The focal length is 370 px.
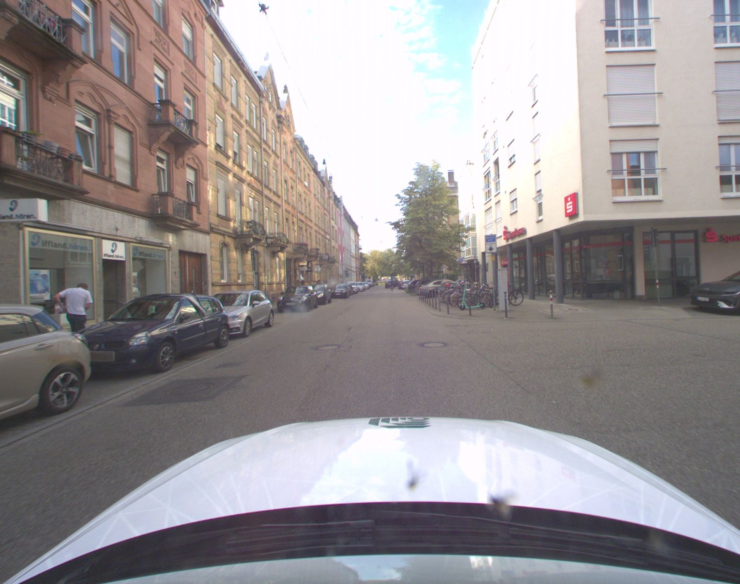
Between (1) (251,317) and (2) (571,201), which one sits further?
(2) (571,201)

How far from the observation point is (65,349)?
205 inches

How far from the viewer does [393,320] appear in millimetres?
13659

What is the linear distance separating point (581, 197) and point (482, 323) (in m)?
6.23

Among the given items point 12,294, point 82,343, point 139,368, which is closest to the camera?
point 82,343

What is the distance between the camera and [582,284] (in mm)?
20794

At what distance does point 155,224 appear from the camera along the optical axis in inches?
585

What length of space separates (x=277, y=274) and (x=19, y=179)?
2190 centimetres

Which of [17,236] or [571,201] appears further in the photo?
[571,201]

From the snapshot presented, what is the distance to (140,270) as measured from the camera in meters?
15.8

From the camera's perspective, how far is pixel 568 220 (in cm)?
1420

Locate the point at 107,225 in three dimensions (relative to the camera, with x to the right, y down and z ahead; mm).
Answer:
(-8399, -2153, 12485)

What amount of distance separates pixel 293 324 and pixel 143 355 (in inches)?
296

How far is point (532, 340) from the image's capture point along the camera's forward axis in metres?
8.23

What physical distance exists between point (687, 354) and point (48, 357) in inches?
379

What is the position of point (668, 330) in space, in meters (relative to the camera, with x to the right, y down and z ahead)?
(7.36, 0.92, 8.70)

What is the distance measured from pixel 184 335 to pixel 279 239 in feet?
72.0

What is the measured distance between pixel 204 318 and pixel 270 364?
260cm

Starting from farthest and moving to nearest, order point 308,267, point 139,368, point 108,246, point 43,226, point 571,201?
1. point 308,267
2. point 571,201
3. point 108,246
4. point 43,226
5. point 139,368

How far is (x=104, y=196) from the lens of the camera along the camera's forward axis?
40.7 feet

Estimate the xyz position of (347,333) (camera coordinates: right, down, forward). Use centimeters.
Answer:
(-62, 118, 1094)

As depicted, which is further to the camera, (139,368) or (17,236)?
(17,236)

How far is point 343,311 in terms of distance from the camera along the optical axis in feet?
63.3
